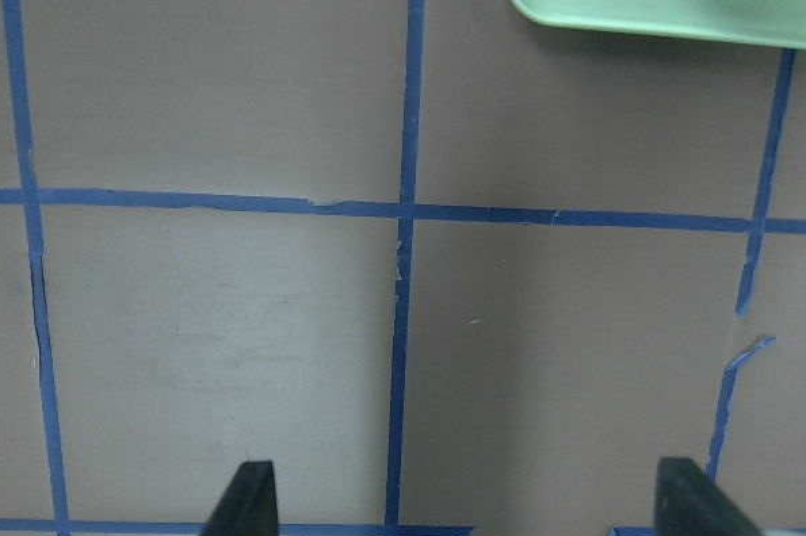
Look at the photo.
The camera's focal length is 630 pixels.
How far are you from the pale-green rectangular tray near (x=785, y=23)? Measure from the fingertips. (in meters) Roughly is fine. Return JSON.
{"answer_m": 0.39}
